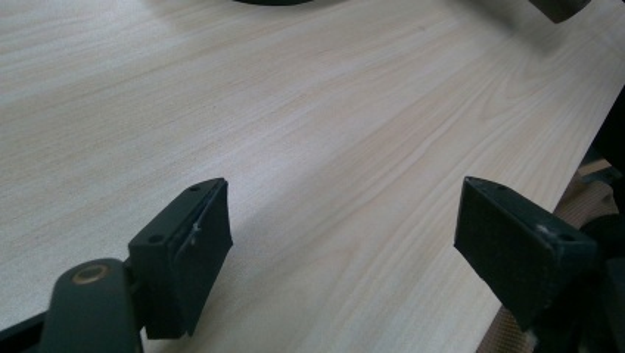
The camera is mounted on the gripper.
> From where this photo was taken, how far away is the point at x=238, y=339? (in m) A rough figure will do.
0.12 m
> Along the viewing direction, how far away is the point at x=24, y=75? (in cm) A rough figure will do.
13 cm
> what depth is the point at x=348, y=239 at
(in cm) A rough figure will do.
15 cm
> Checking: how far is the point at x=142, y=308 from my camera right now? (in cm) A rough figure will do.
6 cm
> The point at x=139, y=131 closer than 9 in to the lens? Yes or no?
yes
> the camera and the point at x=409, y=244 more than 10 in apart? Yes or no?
no
